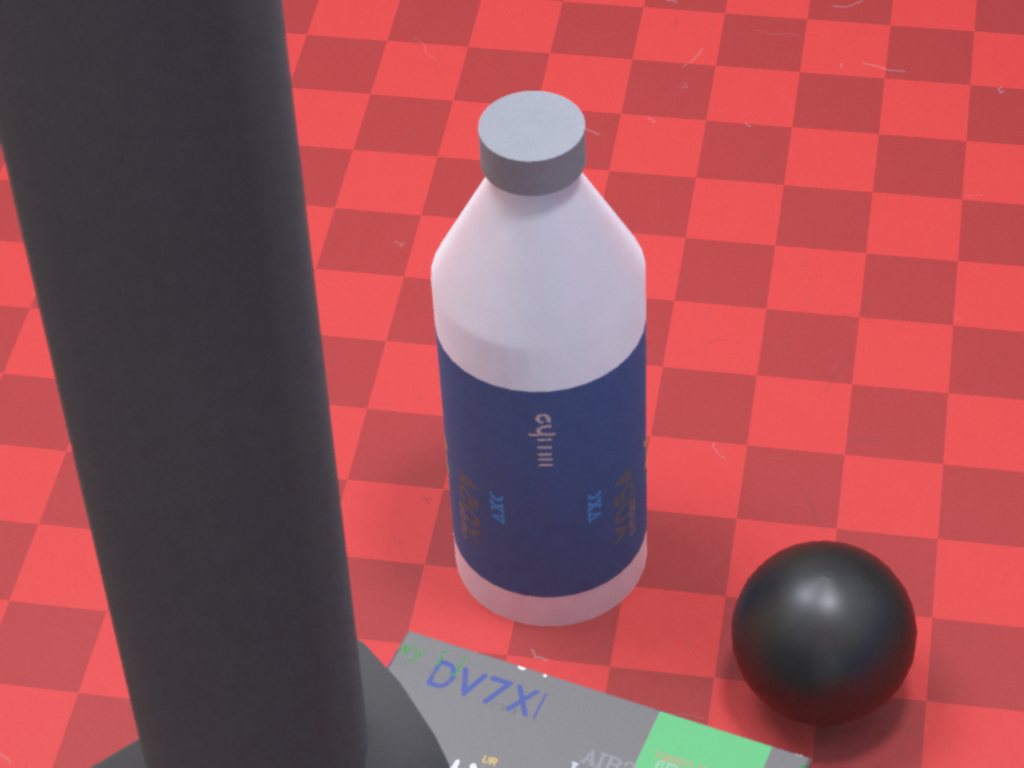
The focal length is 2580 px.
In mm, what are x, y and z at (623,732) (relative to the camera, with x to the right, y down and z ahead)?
(31, 96, 709)

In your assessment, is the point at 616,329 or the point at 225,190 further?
the point at 616,329

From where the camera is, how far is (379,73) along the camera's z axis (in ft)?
3.38

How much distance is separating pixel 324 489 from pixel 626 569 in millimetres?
348

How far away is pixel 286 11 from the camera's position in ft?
3.48

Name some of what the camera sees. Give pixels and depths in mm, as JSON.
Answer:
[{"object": "ball", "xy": [824, 633], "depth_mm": 765}]

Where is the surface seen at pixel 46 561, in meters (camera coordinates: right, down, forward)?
(-0.156, 0.059, 0.863)

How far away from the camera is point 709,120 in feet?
3.29

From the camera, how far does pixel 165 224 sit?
42.1 cm

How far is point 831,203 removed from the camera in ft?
3.17

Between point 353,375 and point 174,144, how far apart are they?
509 mm

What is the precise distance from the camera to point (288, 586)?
0.50 metres

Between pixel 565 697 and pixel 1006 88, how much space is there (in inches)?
15.63

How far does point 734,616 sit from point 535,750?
0.359ft

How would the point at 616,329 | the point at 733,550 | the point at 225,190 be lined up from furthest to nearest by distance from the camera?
the point at 733,550, the point at 616,329, the point at 225,190

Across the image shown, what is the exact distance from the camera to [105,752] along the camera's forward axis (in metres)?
0.81

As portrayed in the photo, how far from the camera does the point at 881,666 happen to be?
770 mm

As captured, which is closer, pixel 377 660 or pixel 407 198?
pixel 377 660
